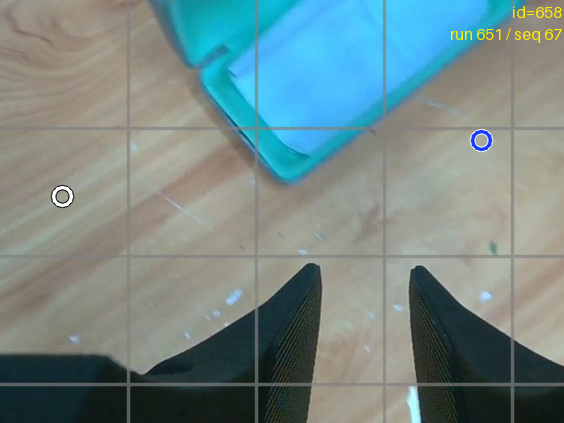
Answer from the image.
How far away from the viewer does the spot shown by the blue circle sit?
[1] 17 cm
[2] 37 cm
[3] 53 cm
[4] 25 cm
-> 4
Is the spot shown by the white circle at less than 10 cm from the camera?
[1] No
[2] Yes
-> 1
